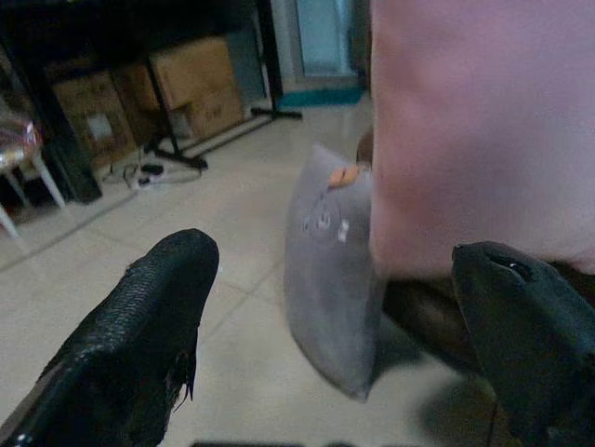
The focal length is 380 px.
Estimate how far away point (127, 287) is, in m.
0.07
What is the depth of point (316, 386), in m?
0.71
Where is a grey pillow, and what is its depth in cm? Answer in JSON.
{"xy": [333, 291], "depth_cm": 59.2}
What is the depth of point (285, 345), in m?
0.79
